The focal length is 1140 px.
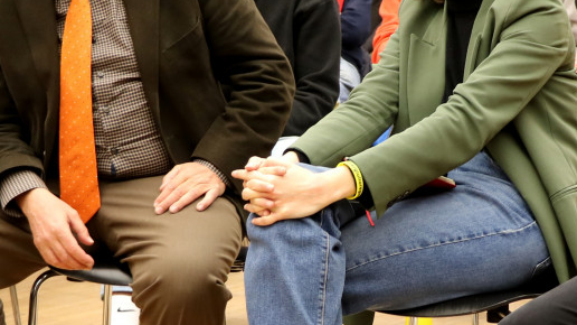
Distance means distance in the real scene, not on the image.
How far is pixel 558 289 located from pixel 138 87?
1.06 meters

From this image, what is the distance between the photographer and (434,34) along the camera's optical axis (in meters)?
2.22

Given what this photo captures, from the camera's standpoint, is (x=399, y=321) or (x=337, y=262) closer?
(x=337, y=262)

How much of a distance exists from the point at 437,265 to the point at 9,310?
2473 mm

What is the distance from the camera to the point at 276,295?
6.18 feet

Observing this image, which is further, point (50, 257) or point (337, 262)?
point (50, 257)

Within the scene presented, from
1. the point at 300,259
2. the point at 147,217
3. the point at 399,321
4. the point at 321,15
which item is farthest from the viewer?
the point at 399,321

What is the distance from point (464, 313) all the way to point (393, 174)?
0.27 metres

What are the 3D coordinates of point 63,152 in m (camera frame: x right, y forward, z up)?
(-0.46, 2.39, 0.02)

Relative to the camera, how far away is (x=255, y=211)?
6.30ft

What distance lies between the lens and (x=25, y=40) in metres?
2.43

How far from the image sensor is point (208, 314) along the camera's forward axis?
2.17 meters

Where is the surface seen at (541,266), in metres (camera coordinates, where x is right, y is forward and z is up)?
(0.45, 2.02, -0.19)

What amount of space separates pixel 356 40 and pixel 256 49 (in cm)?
175

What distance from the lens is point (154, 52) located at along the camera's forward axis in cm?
239

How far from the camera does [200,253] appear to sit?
2.19 m

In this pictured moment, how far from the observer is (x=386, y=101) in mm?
2270

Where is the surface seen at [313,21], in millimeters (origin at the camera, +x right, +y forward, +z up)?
(70, 3124, 384)

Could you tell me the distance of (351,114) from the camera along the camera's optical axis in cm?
222

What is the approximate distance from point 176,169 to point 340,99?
1.47 metres

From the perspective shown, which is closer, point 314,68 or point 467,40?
point 467,40

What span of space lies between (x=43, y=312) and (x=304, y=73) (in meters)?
1.49

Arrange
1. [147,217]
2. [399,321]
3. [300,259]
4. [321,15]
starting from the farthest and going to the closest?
[399,321], [321,15], [147,217], [300,259]
